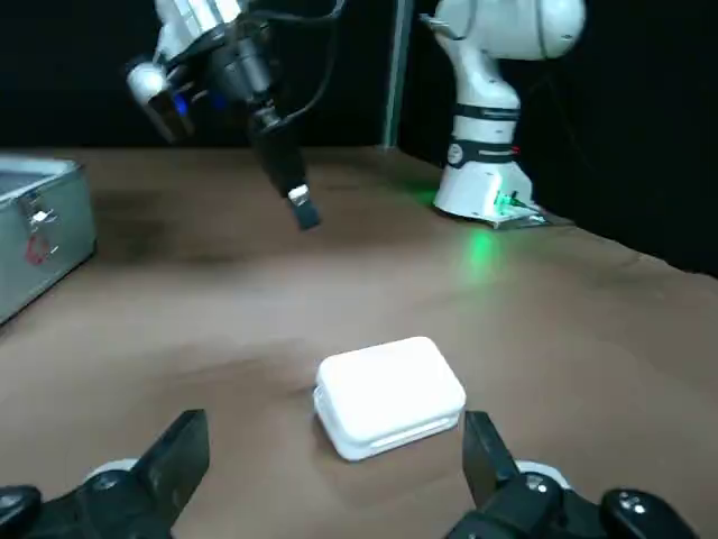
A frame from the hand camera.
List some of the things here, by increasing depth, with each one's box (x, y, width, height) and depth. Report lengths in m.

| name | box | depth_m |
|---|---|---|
| white plastic box | [314, 337, 152, 125] | 0.325 |
| silver metal case | [0, 154, 96, 169] | 0.477 |

